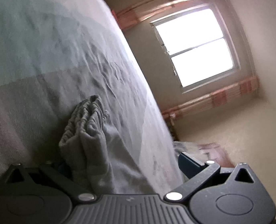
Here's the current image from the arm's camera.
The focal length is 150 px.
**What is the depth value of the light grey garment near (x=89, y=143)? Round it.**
~0.1 metres

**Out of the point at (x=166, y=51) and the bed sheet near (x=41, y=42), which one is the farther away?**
the point at (x=166, y=51)

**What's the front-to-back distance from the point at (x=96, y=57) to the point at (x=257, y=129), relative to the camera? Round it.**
~1.6 metres

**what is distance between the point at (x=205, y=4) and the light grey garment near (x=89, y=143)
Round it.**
~3.3 metres

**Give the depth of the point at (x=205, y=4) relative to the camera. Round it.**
~2.1 metres

